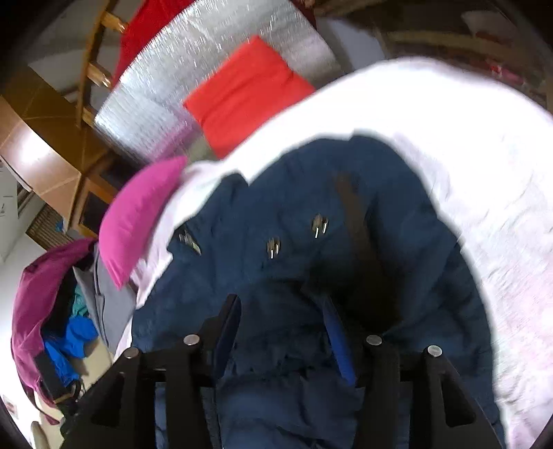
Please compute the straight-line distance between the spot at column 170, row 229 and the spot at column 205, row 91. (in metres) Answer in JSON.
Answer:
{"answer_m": 0.540}
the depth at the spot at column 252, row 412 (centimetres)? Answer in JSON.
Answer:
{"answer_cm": 13.2}
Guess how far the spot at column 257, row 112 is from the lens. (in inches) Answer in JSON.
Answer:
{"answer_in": 22.1}
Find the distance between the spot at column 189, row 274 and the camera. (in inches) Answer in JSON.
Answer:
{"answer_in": 8.6}
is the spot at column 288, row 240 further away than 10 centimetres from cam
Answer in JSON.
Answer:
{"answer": true}
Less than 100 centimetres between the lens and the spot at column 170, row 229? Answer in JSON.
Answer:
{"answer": true}
